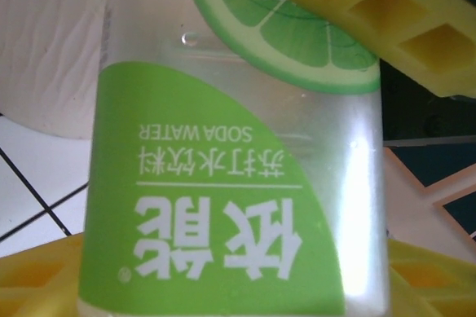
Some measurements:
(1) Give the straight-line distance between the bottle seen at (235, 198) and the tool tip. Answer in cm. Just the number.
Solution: 4.4
